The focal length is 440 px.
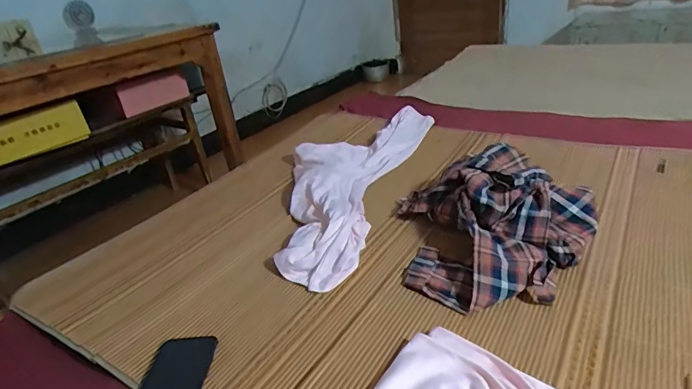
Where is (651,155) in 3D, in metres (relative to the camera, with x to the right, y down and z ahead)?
(0.673, -0.086, 0.959)

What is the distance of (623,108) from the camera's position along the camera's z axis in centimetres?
122.5

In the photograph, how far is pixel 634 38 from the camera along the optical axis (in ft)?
7.44

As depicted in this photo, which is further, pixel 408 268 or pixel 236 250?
pixel 236 250

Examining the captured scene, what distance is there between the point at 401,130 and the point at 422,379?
0.75 metres

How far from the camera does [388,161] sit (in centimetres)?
105.7

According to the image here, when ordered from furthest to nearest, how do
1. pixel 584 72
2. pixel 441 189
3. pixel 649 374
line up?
pixel 584 72 → pixel 441 189 → pixel 649 374

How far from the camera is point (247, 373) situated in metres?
0.56

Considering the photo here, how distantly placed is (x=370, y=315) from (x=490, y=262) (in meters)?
0.19

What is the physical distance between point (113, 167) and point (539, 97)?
143.7 cm

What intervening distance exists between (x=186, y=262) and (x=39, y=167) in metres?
1.24

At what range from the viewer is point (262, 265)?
758mm

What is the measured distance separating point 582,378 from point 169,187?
1939 mm

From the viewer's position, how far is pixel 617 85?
133.8 cm

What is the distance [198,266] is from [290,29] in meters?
1.97

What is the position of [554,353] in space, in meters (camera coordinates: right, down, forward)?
(0.263, 0.200, 0.548)

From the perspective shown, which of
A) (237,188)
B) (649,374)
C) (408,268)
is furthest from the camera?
(237,188)

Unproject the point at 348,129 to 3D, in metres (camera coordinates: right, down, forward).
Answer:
(0.008, -0.189, 1.262)

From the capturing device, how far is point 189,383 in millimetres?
553

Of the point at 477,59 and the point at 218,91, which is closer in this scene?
the point at 218,91

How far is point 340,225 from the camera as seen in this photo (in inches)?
29.50

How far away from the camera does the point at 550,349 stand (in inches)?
21.81
